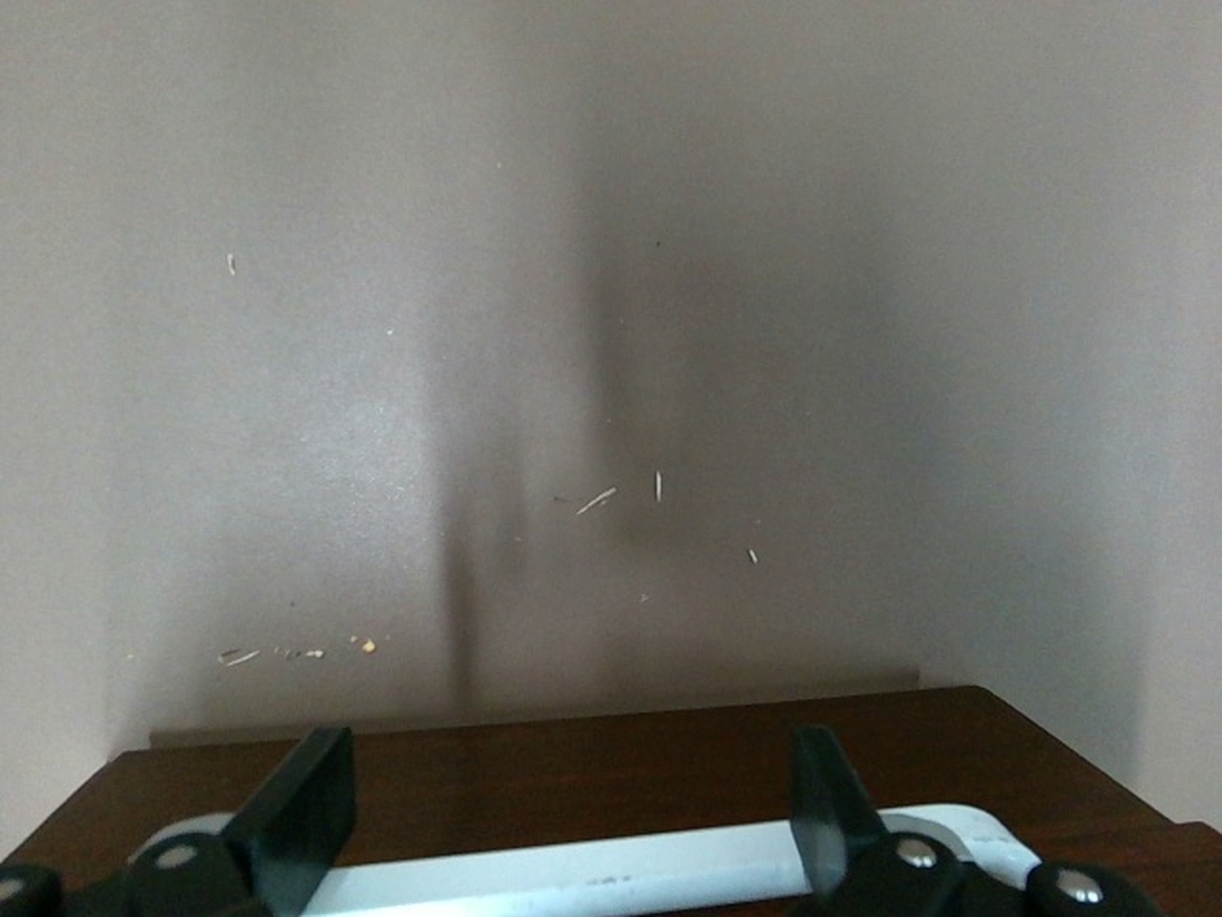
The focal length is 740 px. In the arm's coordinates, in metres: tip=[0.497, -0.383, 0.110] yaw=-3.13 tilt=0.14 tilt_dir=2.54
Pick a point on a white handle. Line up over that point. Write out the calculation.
White handle: pixel (611, 872)
Going straight down, the gripper lands at: (553, 580)
Offset right in the image ≈ 0.007 m
Offset up in the image ≈ -0.018 m
Image right, in the arm's axes = (cos(yaw), sin(yaw)) = (cos(-3.13), sin(-3.13)) = (-1.000, -0.012)
Image up, in the arm's axes = (-sin(yaw), cos(yaw)) = (0.012, -1.000)
Move = offset right × image right + offset up × image up = 0.007 × (-1.000, -0.012) + (-0.018) × (0.012, -1.000) = (-0.007, 0.018) m
New position = tip + move = (0.497, -0.383) + (-0.007, 0.018) = (0.490, -0.365) m
Length of the move = √((-0.007)² + 0.018²) = 0.019 m
Already lined up (within 0.02 m)? 0.019 < 0.02, so yes
